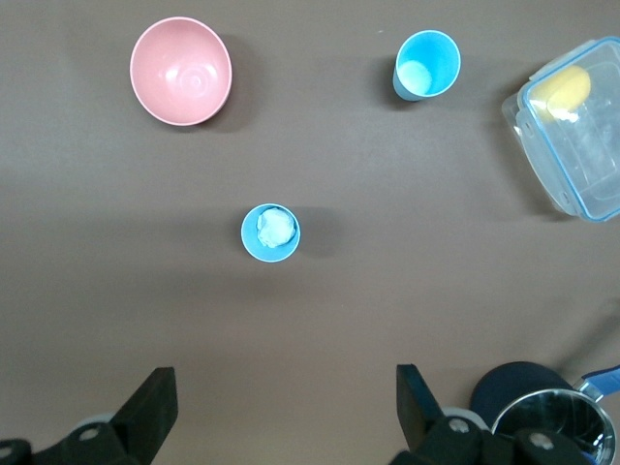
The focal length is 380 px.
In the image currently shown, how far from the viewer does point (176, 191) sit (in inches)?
22.00

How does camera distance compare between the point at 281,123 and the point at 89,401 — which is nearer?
the point at 281,123

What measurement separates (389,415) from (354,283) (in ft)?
0.749

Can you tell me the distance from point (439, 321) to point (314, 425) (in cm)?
26.5

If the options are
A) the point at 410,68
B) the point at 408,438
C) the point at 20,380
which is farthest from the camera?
the point at 20,380

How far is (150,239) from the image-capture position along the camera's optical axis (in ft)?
1.876

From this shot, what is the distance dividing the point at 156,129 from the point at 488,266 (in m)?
0.532

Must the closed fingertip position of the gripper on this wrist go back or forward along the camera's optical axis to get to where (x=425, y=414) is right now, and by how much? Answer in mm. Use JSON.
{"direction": "back", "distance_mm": 51}

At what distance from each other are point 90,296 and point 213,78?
388 millimetres

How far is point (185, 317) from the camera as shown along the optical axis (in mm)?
589

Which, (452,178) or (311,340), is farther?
(311,340)

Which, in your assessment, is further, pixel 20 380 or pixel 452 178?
pixel 20 380

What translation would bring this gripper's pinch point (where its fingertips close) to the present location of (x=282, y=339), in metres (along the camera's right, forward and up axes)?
(-0.036, 0.424, -0.106)

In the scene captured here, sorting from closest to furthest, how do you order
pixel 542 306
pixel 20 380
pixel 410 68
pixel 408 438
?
pixel 408 438 → pixel 410 68 → pixel 542 306 → pixel 20 380

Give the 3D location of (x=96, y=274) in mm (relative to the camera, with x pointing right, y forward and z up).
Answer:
(-338, 583, -64)

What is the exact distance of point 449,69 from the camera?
0.465m

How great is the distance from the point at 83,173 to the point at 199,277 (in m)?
0.232

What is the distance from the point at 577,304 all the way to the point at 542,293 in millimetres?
57

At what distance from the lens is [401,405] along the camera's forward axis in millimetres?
141

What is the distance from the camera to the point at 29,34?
53.4 centimetres

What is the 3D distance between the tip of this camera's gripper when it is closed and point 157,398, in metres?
0.055

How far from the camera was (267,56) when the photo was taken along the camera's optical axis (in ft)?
1.723

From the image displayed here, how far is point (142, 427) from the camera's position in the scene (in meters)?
0.119

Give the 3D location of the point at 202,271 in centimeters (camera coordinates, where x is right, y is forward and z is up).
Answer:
(-16.8, 57.6, -5.8)

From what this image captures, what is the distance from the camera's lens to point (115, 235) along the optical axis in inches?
22.55

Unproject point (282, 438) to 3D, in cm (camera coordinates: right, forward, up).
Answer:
(-4.9, 61.5, -33.8)

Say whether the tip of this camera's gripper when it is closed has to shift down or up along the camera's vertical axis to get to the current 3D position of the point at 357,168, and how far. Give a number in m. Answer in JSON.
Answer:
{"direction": "up", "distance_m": 0.155}
